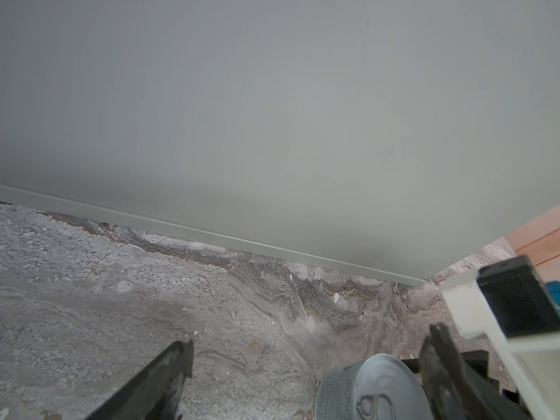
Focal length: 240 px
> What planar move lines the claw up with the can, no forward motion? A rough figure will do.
56 millimeters right, then 106 millimeters down.
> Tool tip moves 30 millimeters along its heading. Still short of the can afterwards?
Yep.
